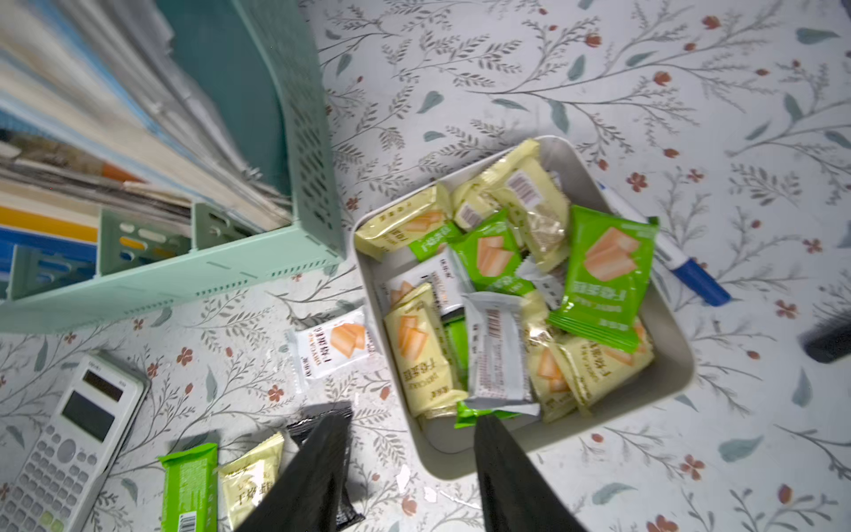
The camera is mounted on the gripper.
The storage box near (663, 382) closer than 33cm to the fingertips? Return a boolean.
true

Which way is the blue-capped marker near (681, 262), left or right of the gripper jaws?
right

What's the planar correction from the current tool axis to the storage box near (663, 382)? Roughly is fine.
16cm right; 6cm down

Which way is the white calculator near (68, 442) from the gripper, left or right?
left

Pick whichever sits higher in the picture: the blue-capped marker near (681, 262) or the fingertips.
the blue-capped marker near (681, 262)

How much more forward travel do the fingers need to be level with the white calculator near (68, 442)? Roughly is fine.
11cm

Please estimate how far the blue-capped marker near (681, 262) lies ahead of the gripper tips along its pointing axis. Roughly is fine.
15cm

